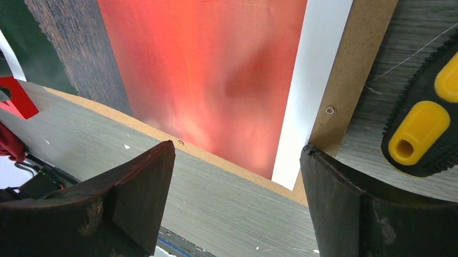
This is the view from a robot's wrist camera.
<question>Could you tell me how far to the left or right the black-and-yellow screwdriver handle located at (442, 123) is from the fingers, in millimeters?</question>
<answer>66 to the right</answer>
